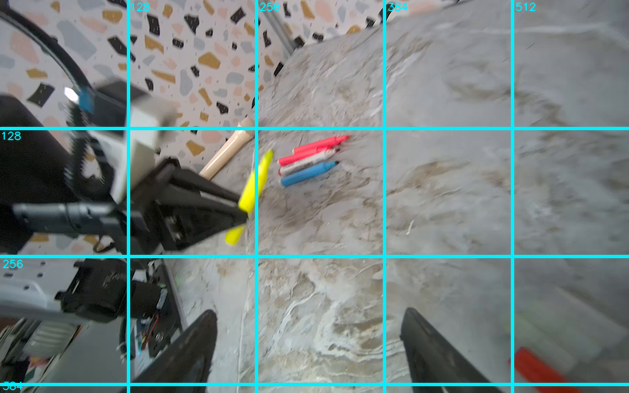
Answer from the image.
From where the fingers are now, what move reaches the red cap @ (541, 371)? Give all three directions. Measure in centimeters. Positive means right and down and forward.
(15.4, 7.6, 2.2)
